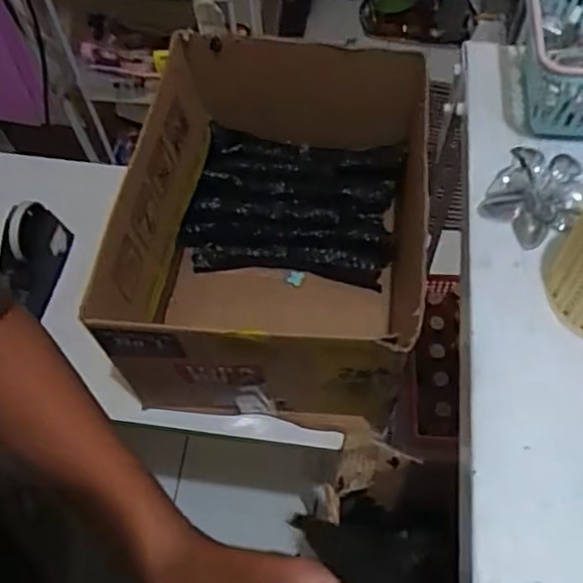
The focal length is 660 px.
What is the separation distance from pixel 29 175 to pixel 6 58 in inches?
13.11

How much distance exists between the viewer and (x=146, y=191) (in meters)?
0.754

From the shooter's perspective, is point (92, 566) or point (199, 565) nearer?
point (199, 565)

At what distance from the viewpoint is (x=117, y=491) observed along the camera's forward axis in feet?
1.392

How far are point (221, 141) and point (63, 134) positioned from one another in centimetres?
68.8

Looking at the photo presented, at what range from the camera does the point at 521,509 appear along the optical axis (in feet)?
1.325

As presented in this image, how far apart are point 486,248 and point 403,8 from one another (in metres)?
1.832

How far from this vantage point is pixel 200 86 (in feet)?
2.865

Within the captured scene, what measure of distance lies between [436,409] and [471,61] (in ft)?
1.389

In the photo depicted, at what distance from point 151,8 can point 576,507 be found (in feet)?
3.835

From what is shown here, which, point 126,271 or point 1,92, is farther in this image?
point 1,92

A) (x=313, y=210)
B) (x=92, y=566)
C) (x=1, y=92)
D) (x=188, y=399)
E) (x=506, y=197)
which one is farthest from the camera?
(x=1, y=92)

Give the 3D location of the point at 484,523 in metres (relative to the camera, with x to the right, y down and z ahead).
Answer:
(0.120, 0.144, 0.403)

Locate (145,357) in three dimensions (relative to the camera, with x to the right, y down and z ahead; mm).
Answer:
(-148, 68, 675)

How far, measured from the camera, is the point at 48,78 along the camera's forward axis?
49.85 inches

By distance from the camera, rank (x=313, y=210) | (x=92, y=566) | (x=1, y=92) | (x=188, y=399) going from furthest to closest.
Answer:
(x=1, y=92) > (x=313, y=210) > (x=188, y=399) > (x=92, y=566)

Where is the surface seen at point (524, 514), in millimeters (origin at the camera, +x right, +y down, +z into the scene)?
(145, 139, 403)

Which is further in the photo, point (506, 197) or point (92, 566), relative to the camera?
point (92, 566)

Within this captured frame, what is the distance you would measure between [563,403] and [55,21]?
1090 mm

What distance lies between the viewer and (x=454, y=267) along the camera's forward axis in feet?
3.001

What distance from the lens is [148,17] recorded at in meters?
1.278

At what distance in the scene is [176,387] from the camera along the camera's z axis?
0.744m

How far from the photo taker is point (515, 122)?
57.3cm
